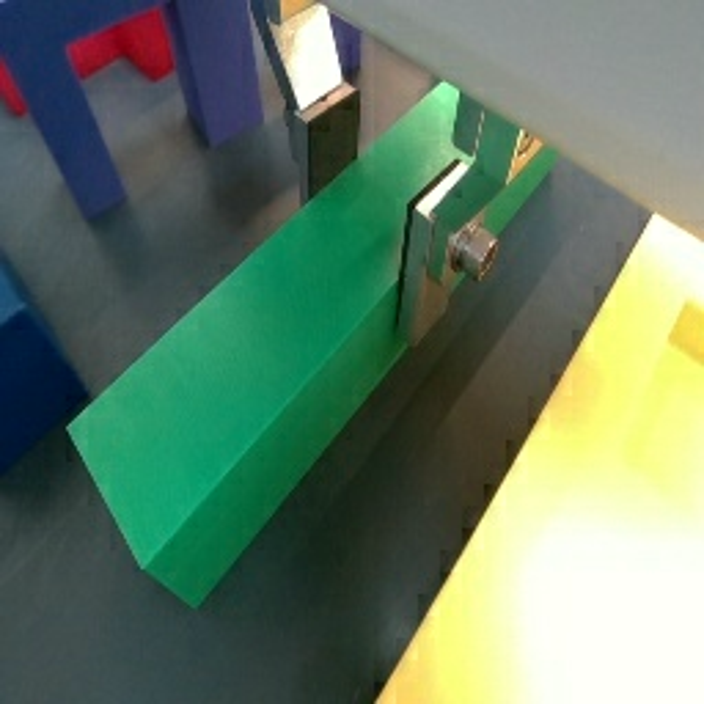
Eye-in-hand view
Estimate depth: the point at (664, 554). Roughly is fine. Tell me briefly. Depth: 7 cm.
the depth at the point at (20, 207)? Roughly is fine. Tell me briefly. Maybe 19 cm.
How far away does the point at (28, 680) sit from the point where this was shot? Roughly is fine. Tell me briefly. 12 cm, roughly.
does the point at (160, 427) exceed 20 cm in distance from the camera
Answer yes or no. no
At what distance from the camera does the point at (105, 215) appear? Roughly is fine. Tell me briefly. 19 cm.
Say the depth of the point at (48, 270). Roughly is fine. Tell me briefly. The camera is 18 cm from the point at (48, 270).
Let me check the distance from the point at (105, 215) to the point at (48, 270). Roughly is fine. Tell me briefly. I get 3 cm.
